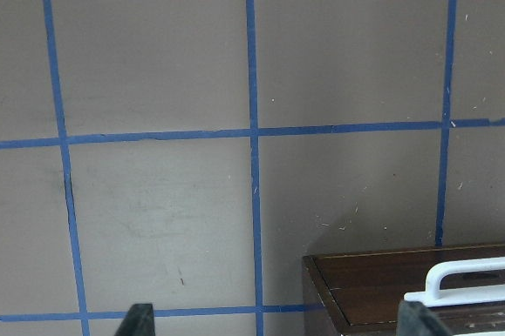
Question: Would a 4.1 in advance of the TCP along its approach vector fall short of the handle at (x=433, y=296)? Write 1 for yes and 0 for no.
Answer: 1

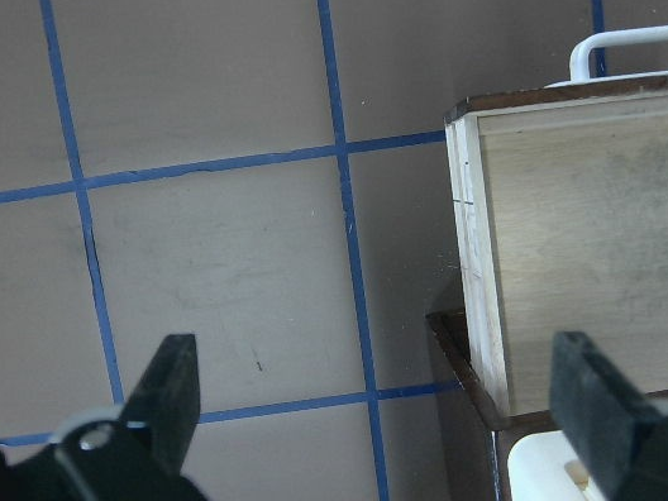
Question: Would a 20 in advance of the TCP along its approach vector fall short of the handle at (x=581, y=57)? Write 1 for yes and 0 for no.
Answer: 0

